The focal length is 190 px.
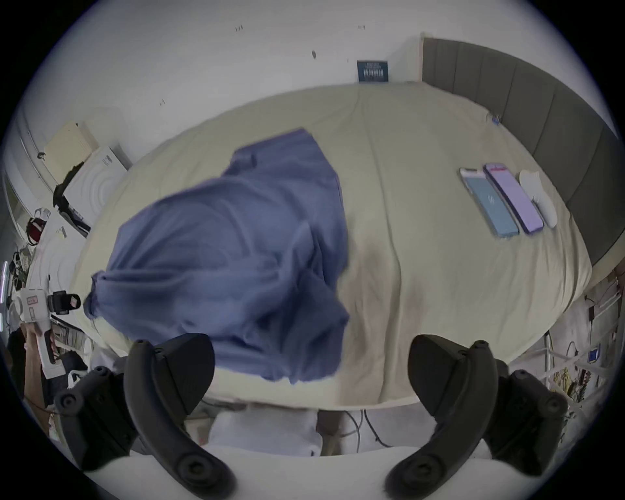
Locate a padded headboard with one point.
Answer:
[541, 111]

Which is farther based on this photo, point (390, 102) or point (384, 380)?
point (390, 102)

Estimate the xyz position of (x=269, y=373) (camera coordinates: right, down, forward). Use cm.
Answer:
(-4.3, 12.2, 15.4)

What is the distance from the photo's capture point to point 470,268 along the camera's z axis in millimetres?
172

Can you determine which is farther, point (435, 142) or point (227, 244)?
point (435, 142)

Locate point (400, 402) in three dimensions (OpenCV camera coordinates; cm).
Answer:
(8.5, 14.7, 12.5)

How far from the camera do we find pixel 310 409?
13.9cm

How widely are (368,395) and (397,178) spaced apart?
0.291 meters

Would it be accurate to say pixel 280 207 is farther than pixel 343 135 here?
No

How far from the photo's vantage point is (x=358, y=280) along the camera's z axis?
0.194 metres

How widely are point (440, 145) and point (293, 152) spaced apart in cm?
30.7

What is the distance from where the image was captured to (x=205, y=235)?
0.258m

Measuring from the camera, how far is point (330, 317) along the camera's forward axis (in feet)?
0.547

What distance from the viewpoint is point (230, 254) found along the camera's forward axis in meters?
0.231

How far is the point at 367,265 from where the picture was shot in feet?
0.657

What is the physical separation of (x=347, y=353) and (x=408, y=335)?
0.063m

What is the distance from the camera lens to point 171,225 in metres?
0.280

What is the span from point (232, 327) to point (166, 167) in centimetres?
67.4
